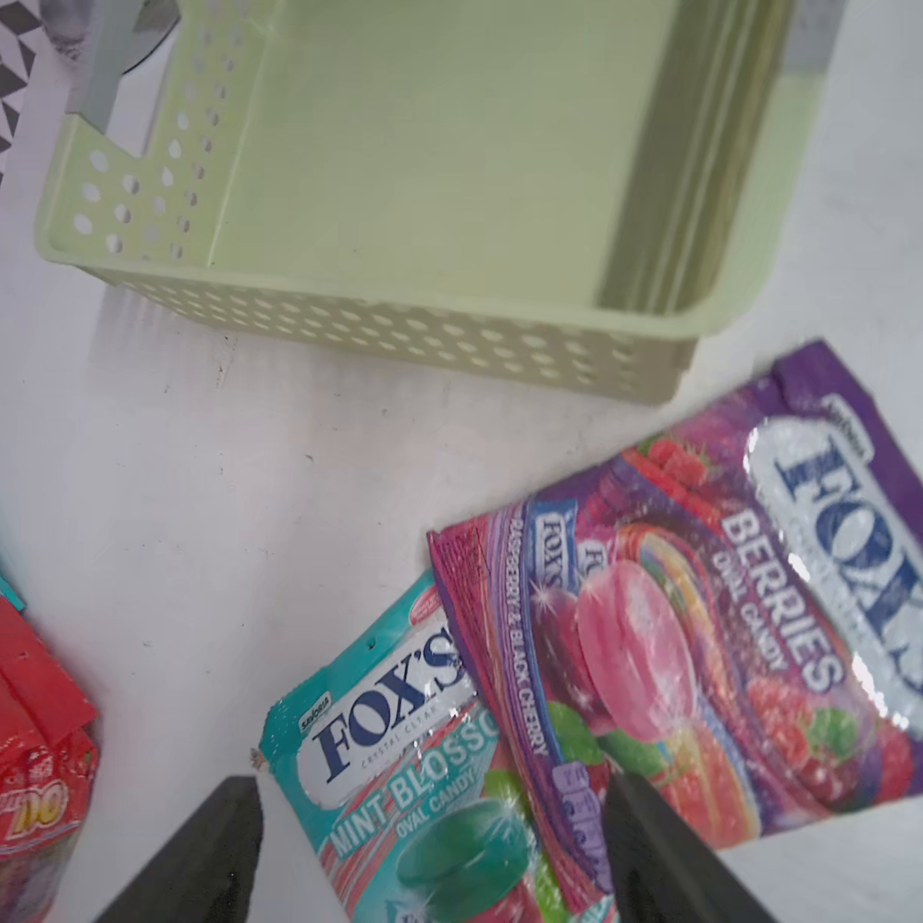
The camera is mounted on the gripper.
Suppose a half-photo thumbnail must include the part of the purple candy bag at 734,620. Which half, right or left, should it show?

right

Is the right half of the image free of the part of the purple candy bag at 734,620?

no

